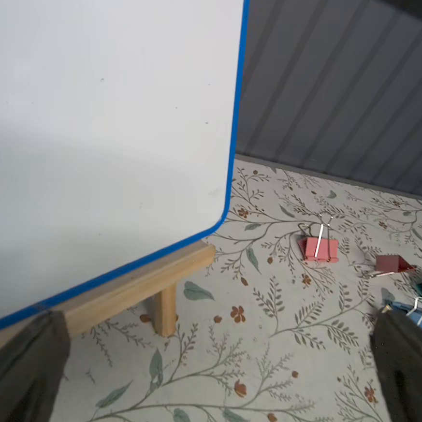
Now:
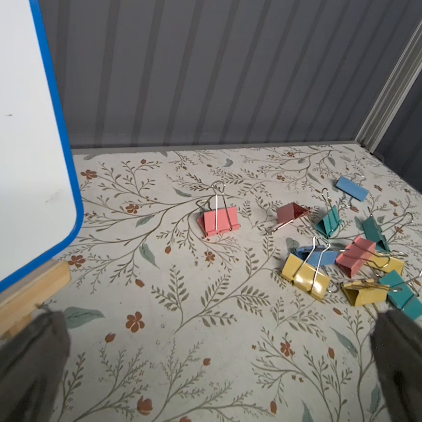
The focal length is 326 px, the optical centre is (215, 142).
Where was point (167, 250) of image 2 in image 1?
[269, 260]
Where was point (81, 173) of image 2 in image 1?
hidden
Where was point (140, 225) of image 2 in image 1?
[248, 230]
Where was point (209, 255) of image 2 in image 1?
[306, 279]
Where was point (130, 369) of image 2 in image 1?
[231, 353]
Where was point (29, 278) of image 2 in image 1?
[187, 250]
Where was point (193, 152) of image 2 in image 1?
[300, 176]
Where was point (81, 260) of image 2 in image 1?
hidden
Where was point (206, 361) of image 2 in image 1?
[294, 374]
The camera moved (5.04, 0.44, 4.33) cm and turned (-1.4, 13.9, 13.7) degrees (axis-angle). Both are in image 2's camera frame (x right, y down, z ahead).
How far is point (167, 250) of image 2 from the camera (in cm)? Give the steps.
Match in image 1: (269, 260)
Lens distortion: small, but non-square pixels can throw off triangulation
Estimated depth: about 35.7 cm
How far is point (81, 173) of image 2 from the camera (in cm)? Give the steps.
Match in image 1: hidden, so can't triangulate
Estimated depth: about 41.5 cm
